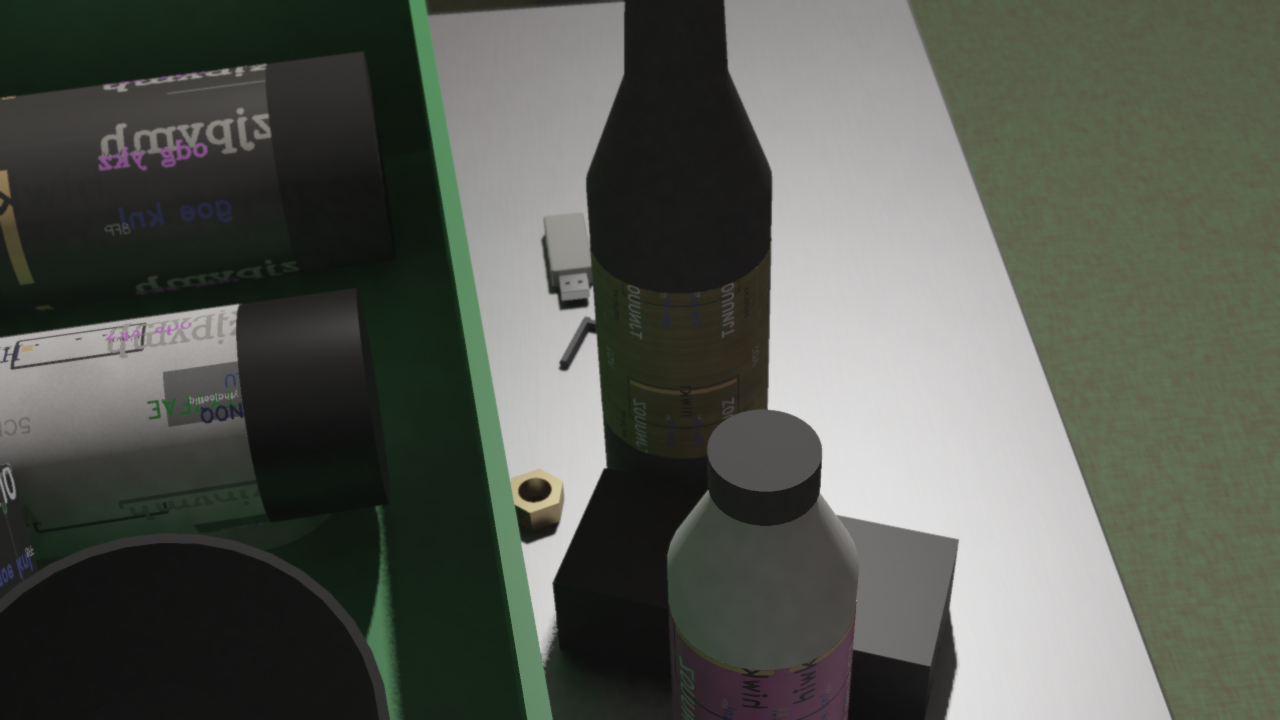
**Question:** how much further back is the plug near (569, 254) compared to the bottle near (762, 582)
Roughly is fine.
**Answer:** 0.27 m.

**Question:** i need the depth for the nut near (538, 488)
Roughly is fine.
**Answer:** 0.62 m.

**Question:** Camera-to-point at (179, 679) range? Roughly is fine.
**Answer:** 0.50 m.

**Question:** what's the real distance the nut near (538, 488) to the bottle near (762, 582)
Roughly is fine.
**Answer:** 0.19 m.

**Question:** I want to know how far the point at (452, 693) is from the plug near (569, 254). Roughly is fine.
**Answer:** 0.22 m.

